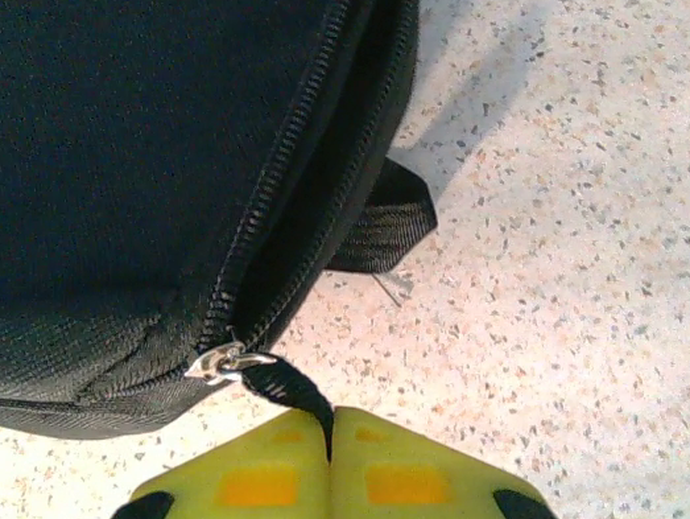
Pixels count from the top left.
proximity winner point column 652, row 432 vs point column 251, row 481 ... Point column 251, row 481
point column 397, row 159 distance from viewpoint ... 19.2 cm
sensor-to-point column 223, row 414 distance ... 19.3 cm
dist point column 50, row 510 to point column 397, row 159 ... 19.2 cm
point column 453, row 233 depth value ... 18.7 cm
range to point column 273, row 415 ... 19.1 cm
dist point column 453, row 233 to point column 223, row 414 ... 10.8 cm
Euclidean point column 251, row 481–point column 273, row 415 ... 12.3 cm
